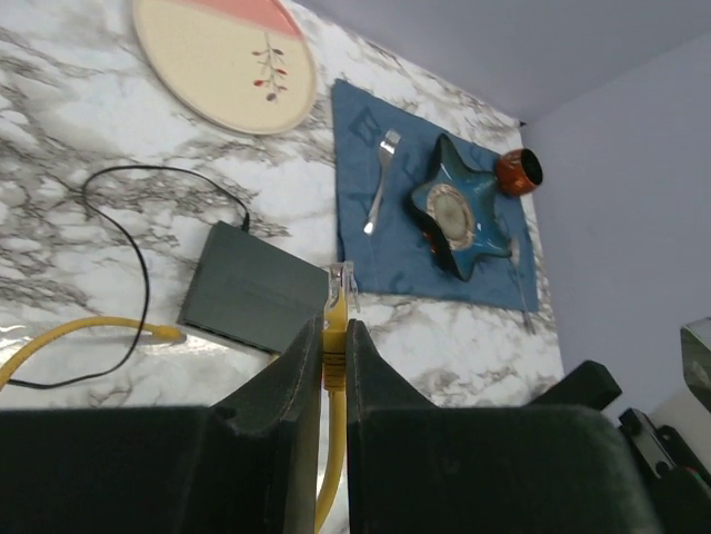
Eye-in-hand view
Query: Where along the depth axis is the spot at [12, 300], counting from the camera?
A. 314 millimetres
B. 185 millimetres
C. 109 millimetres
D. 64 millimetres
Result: A
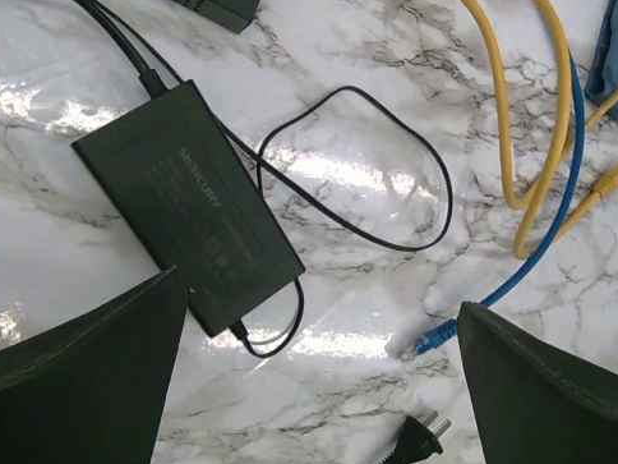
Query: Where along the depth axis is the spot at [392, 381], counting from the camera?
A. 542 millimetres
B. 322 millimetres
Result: B
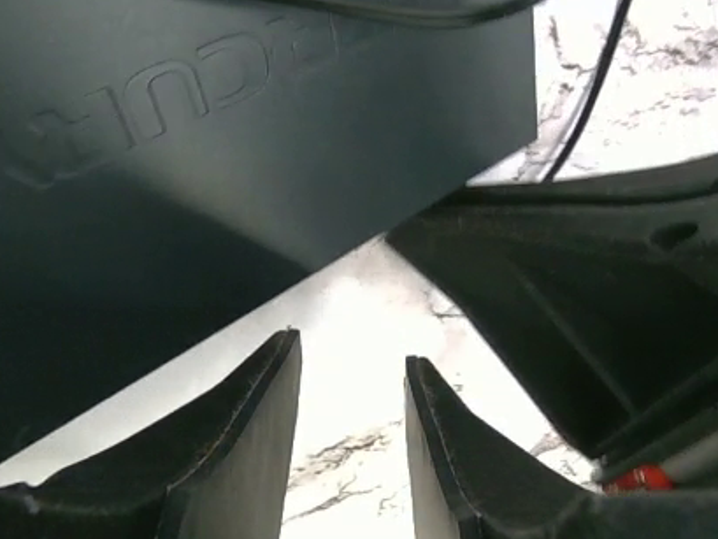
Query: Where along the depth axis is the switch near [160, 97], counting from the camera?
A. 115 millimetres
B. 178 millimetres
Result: A
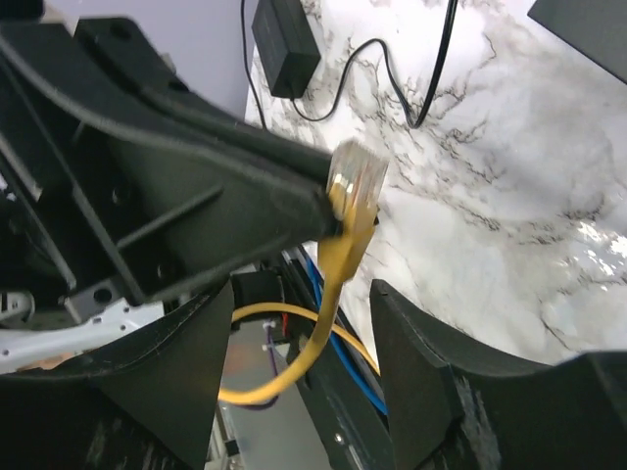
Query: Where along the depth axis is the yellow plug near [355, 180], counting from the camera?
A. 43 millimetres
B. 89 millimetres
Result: B
